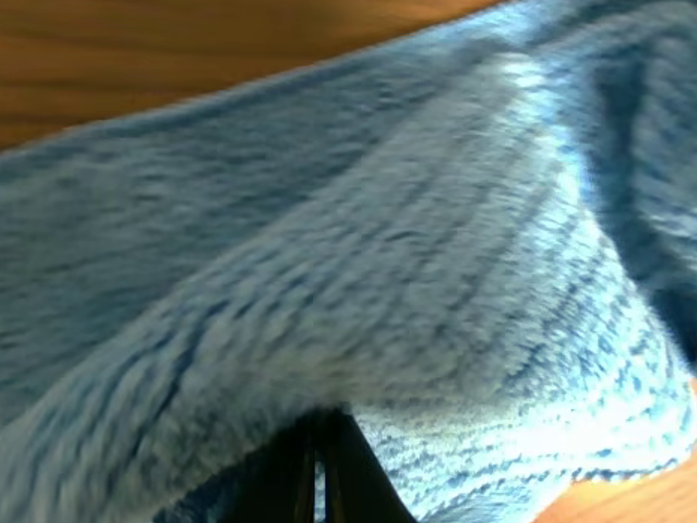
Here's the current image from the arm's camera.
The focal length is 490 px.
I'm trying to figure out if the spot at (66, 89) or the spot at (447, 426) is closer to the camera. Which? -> The spot at (66, 89).
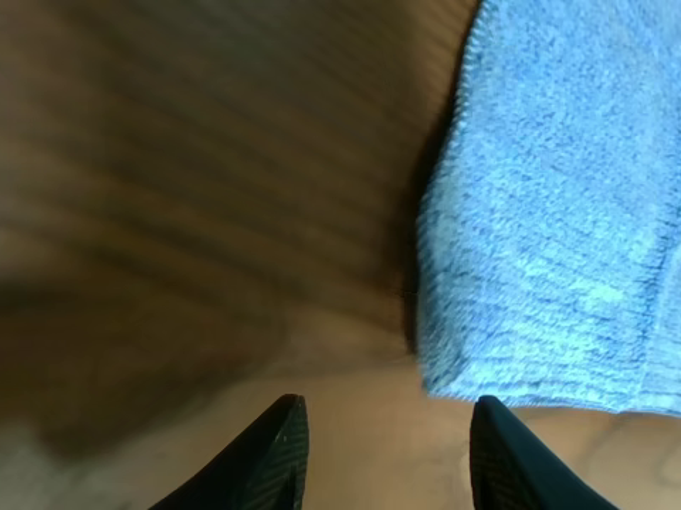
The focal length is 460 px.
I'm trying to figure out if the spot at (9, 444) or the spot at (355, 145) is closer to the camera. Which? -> The spot at (9, 444).
